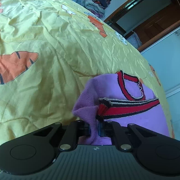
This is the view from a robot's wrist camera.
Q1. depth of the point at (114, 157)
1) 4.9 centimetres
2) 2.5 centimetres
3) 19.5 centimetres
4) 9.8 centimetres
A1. 1) 4.9 centimetres

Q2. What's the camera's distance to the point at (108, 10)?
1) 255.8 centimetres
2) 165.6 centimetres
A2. 2) 165.6 centimetres

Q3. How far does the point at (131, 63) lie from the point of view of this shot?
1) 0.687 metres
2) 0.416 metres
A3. 2) 0.416 metres

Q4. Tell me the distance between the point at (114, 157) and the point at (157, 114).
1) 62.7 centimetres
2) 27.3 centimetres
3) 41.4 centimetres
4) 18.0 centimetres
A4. 3) 41.4 centimetres

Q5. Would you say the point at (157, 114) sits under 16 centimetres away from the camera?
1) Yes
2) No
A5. 2) No

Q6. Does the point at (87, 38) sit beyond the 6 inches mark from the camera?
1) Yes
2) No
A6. 1) Yes

